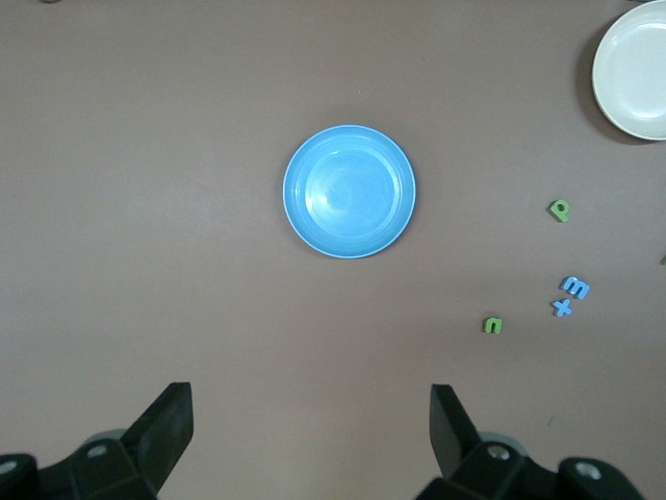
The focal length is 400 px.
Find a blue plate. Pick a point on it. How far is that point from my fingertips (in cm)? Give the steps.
Where the fingertips would meet: at (311, 407), depth ≈ 16.4 cm
Blue plate: at (350, 184), depth ≈ 62.4 cm
Ahead = object depth - fingertip depth = 62.4 - 16.4 = 46.0 cm
Right of the fingertips ≈ 3.2 cm
Down from the fingertips ≈ -17.0 cm
Total distance = sqrt(ahead^2 + right^2 + down^2) = sqrt(46.0^2 + 3.2^2 + (-17.0)^2) = 49.1 cm
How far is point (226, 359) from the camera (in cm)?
65.1
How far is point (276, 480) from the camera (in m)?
0.658
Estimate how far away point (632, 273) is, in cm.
62.3
